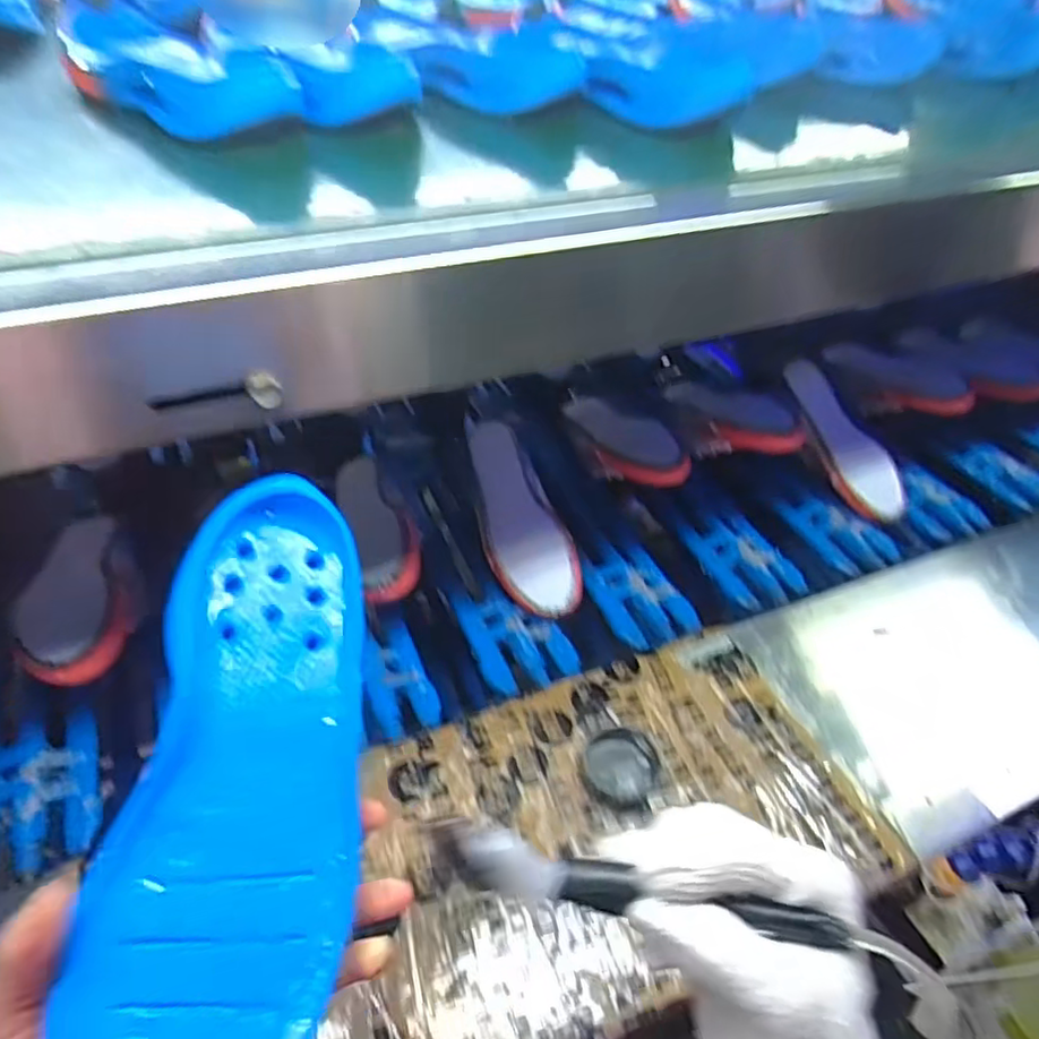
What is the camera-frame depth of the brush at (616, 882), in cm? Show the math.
Edges: (431, 836), (856, 946)
True size across the view ≈ 16.8 cm
Apparent size = sqrt((856 - 431)^2 + (946 - 836)^2) = 439 px
Focal length ≈ 710 px
Depth = focal length * true size / apparent size = 710 * 16.8 / 439 = 27.2 cm
